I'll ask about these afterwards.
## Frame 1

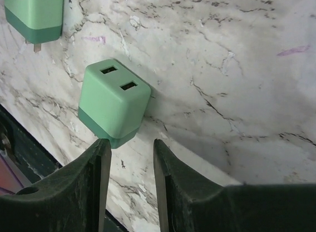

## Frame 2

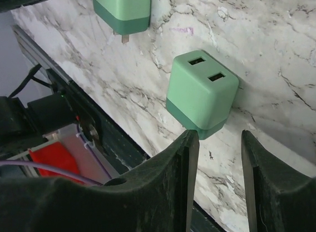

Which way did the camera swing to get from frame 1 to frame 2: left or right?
left
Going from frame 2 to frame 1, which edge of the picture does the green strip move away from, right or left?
right
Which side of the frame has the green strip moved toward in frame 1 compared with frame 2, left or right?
left
